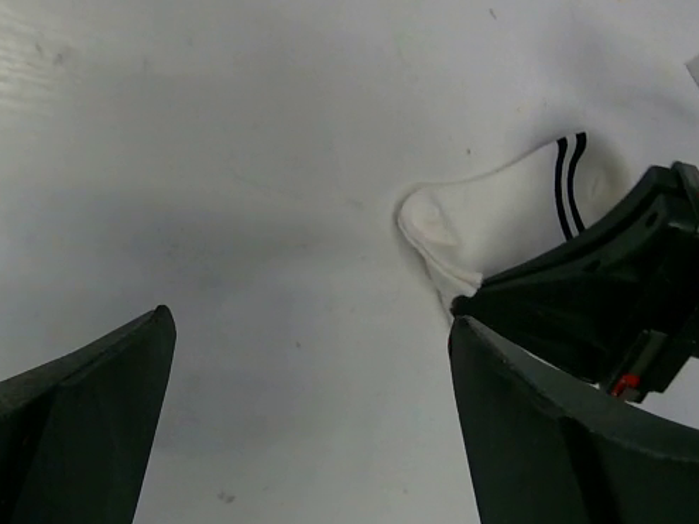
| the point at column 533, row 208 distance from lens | 34.5 cm |
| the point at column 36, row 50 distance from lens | 20.3 cm |
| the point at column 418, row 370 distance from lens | 32.3 cm |
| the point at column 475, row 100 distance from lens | 30.8 cm |
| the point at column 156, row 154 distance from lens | 23.0 cm |
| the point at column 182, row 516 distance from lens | 26.5 cm |
